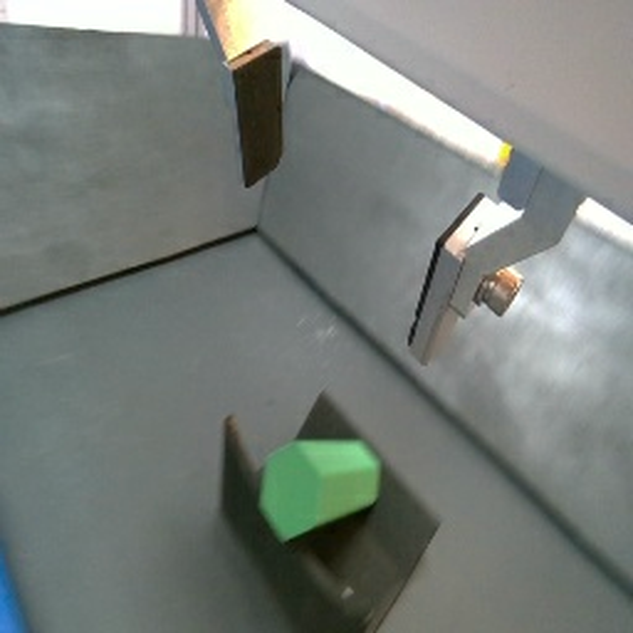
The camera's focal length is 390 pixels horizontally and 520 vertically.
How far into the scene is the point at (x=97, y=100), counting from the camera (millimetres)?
428 mm.
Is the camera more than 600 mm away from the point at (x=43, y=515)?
Nope.
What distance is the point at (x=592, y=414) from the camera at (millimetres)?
346 mm.
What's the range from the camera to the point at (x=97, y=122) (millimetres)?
426 mm.
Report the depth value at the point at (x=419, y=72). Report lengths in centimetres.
7.6 cm.
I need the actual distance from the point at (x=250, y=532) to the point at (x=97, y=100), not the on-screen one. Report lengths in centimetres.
39.0 cm.
